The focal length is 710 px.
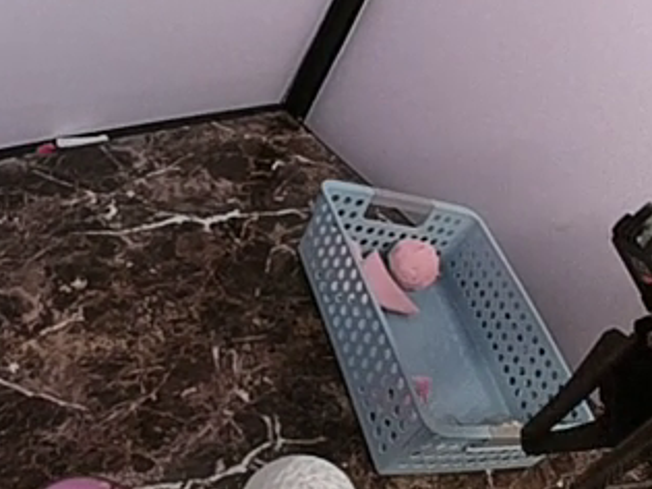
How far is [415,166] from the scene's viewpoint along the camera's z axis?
0.96 meters

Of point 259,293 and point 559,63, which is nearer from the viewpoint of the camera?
point 259,293

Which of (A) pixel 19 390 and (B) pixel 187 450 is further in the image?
(B) pixel 187 450

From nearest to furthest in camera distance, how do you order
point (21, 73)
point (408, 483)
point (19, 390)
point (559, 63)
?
point (19, 390)
point (408, 483)
point (21, 73)
point (559, 63)

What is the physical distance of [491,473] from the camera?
0.62m

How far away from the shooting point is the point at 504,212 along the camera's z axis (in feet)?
2.94

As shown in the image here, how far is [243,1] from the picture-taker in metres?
0.80

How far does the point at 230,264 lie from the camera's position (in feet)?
2.21

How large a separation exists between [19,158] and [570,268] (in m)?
0.65

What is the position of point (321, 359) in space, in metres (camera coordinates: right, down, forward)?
(-0.003, 0.103, 0.635)

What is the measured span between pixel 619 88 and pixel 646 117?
4.5 centimetres

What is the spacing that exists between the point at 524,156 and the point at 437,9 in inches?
8.50

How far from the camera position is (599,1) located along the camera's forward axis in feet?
2.48

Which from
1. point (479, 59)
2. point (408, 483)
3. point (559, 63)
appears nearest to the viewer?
point (408, 483)

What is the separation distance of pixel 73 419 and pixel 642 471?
1.202ft

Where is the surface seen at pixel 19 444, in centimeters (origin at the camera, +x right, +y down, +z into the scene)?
(-20.1, 13.6, 43.2)

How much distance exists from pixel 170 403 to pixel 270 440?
83mm

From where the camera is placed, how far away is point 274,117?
3.073 ft

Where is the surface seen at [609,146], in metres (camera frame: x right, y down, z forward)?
(0.338, -0.112, 0.794)

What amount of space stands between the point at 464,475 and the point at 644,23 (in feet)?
1.71

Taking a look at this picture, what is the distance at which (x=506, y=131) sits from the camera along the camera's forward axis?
87.0cm

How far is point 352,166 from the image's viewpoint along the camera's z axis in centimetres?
101.9

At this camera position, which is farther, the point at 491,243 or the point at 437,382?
the point at 491,243
